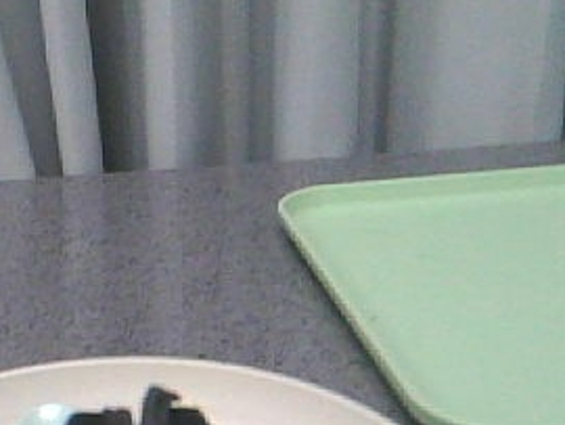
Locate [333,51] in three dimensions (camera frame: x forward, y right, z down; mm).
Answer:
(664, 31, -102)

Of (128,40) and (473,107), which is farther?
(473,107)

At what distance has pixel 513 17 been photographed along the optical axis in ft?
2.253

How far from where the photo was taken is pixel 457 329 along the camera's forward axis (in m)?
0.435

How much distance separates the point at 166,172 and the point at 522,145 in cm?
23.7

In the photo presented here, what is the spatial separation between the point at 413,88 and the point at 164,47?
17.2 cm

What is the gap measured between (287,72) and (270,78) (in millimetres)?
13

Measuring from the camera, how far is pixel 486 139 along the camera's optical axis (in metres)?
0.715

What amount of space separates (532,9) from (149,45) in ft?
0.802

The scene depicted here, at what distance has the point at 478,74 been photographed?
27.49 inches

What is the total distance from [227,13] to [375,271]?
0.783 feet

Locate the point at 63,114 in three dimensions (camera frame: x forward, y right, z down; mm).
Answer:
(632, -136, -62)

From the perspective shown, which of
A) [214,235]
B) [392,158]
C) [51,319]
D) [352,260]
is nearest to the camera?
[51,319]

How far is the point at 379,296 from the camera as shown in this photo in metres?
0.465

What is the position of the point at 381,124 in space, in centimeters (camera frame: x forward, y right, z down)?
(71.4, 6.6, -5.9)

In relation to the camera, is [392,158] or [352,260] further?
[392,158]

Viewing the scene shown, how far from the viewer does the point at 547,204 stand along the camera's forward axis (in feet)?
1.907

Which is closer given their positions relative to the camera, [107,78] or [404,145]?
[107,78]

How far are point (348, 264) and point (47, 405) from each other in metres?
0.196

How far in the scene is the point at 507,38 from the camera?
2.269 feet

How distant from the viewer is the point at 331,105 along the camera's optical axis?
2.220 ft

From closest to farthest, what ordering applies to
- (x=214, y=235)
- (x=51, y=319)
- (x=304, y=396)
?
(x=304, y=396) < (x=51, y=319) < (x=214, y=235)

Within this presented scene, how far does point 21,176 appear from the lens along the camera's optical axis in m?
0.648
